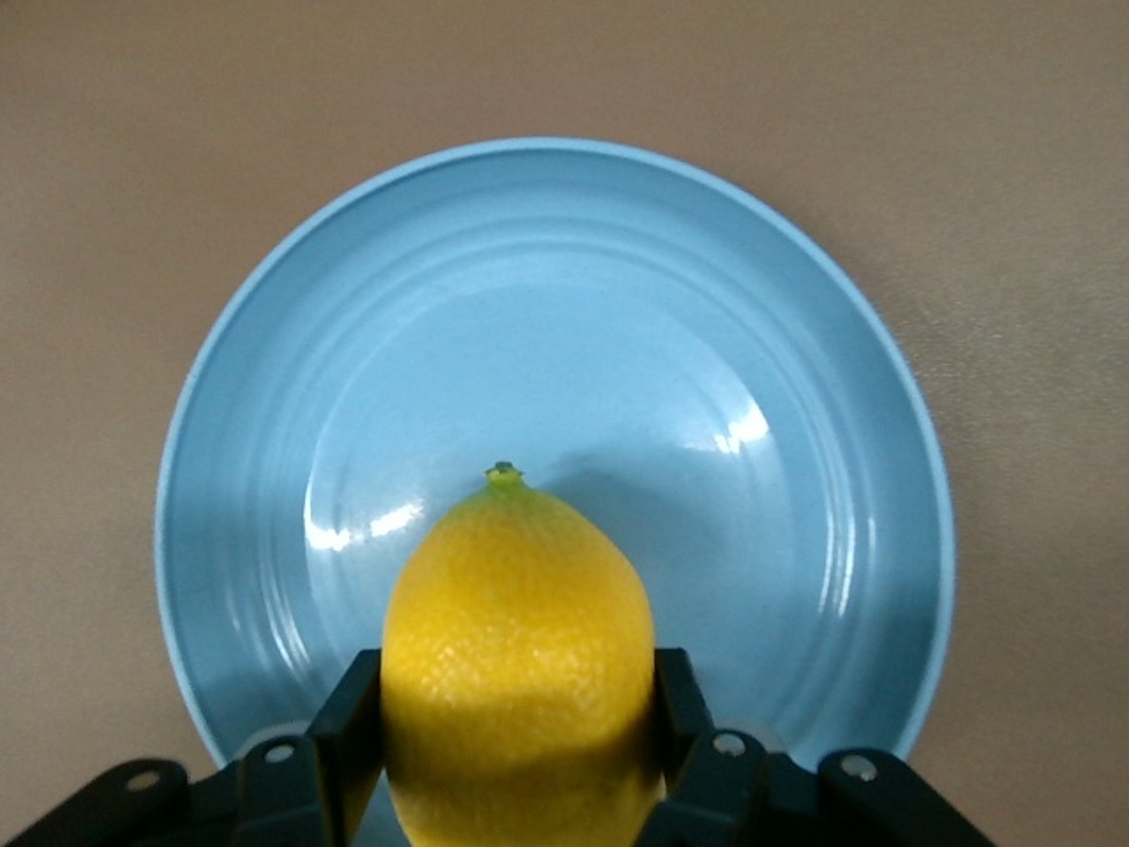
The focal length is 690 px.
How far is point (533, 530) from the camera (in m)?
0.140
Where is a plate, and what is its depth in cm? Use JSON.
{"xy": [586, 313], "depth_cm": 18.4}
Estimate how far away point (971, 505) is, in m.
0.173
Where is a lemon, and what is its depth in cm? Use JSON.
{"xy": [519, 657], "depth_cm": 12.3}
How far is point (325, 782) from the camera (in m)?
0.110
